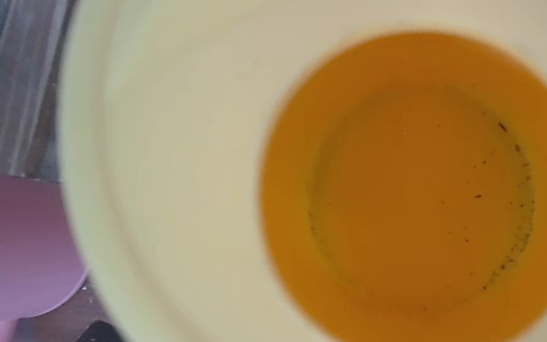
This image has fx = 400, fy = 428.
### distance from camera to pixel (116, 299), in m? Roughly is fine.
about 0.06m

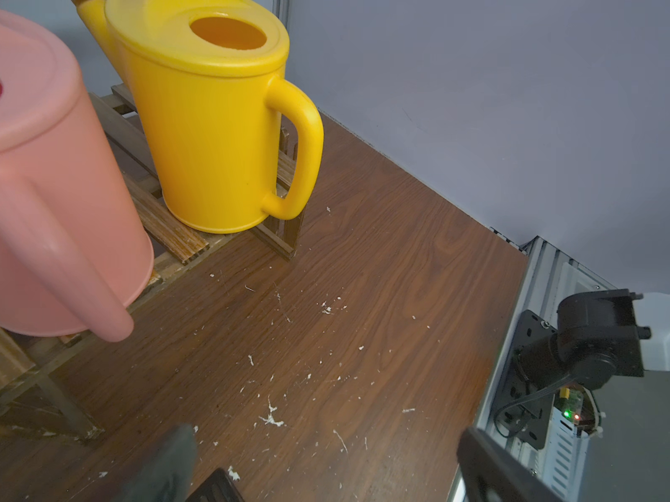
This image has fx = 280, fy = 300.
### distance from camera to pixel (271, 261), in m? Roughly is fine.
about 0.44m

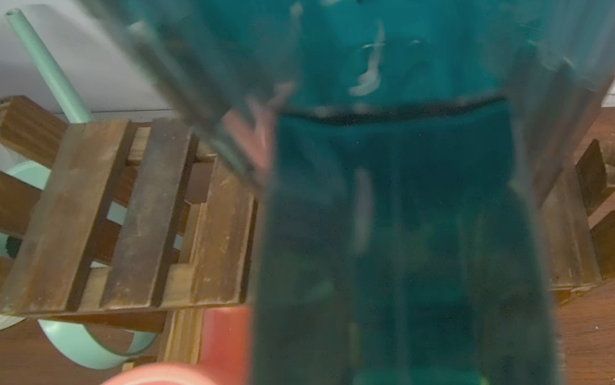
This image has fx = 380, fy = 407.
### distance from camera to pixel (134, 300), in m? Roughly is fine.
about 0.21m

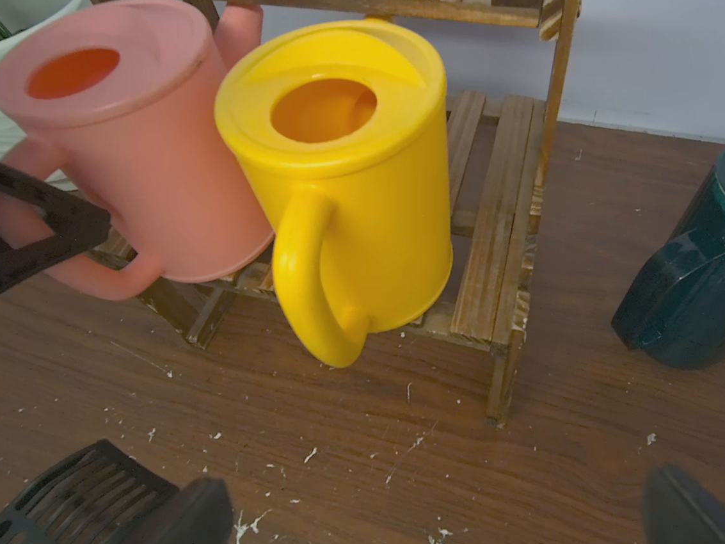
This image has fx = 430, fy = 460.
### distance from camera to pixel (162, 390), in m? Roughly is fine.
about 0.43m

